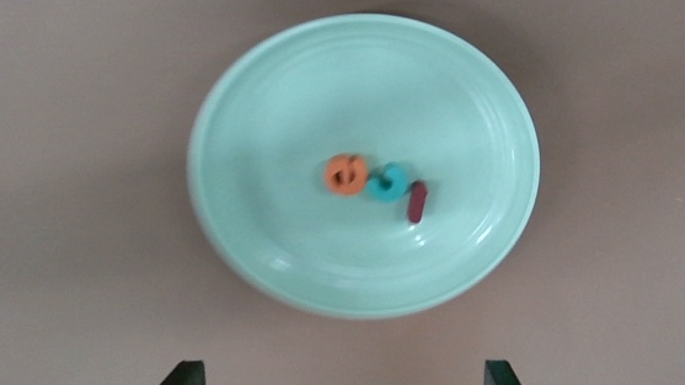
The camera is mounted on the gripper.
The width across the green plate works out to 195 millimetres.
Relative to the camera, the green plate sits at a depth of 266 millimetres.
